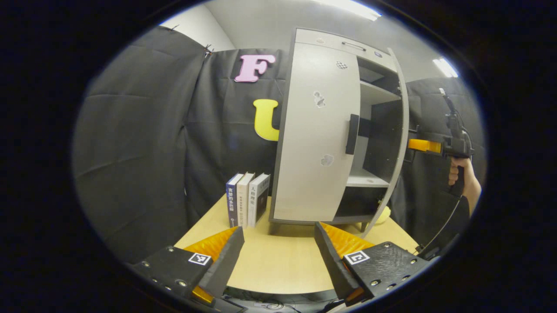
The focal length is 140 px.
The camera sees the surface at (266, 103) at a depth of 0.396 metres.
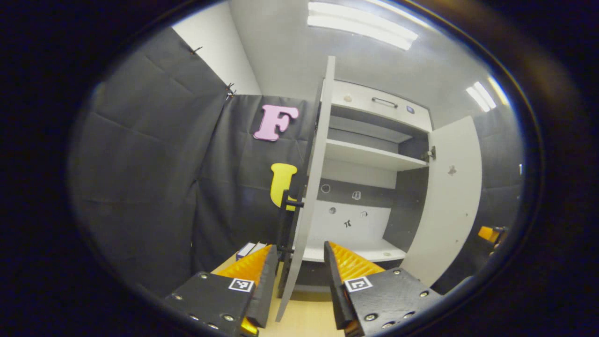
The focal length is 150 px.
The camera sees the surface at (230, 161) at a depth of 0.416 metres.
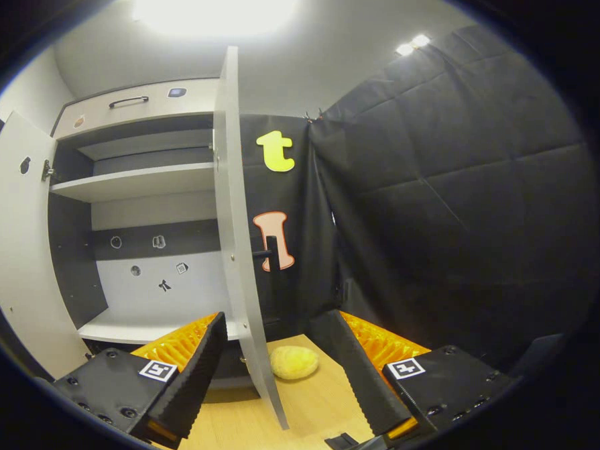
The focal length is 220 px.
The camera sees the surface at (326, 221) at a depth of 1.047 metres.
